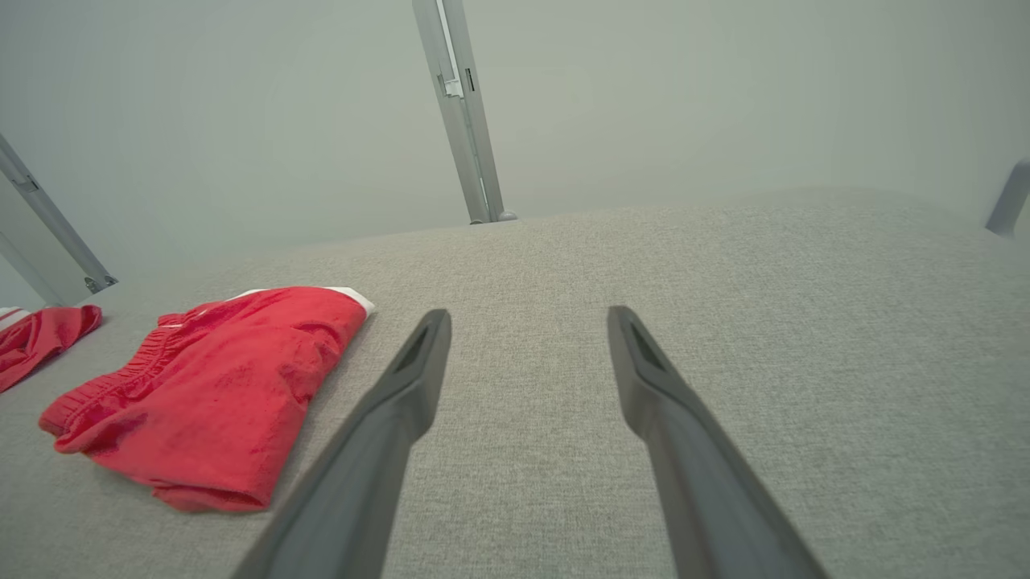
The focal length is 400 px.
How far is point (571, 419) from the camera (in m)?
0.21
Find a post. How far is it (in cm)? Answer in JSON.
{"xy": [463, 120], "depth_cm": 71.0}
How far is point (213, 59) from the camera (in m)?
0.68
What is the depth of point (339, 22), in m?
0.64
